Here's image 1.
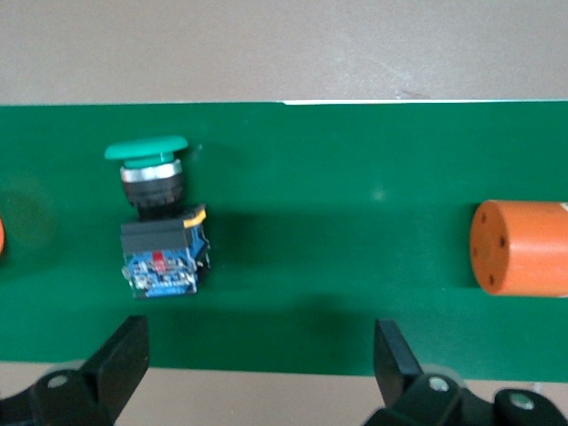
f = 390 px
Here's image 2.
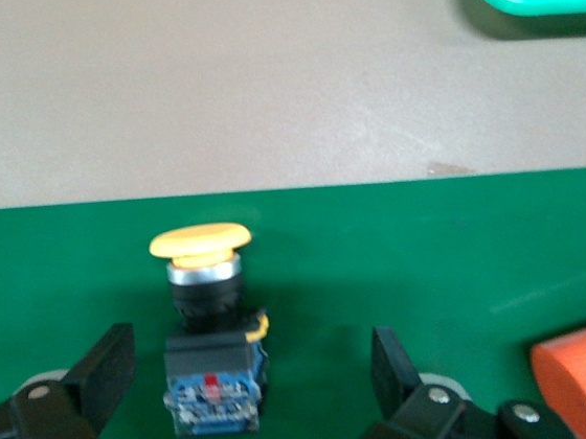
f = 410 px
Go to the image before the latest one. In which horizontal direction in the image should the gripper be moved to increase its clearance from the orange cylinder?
left
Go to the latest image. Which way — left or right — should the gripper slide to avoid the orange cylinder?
left
